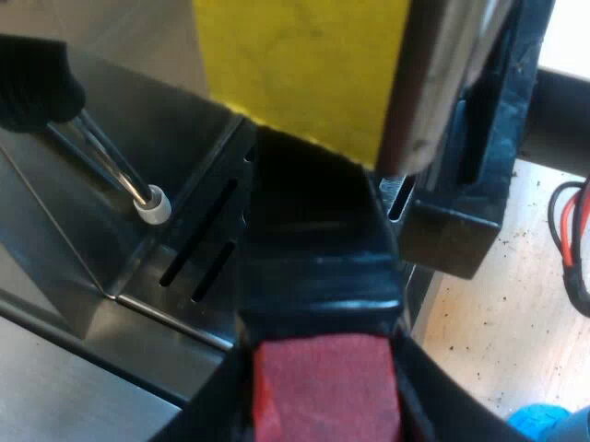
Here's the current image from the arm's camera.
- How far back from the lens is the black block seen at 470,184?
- 12.9 centimeters.
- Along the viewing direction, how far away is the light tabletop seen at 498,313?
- 31.0 centimeters.
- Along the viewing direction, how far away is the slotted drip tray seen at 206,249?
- 25.5 centimeters.
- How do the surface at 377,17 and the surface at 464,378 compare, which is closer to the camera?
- The surface at 377,17.
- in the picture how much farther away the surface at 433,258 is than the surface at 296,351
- 4.9 centimeters.
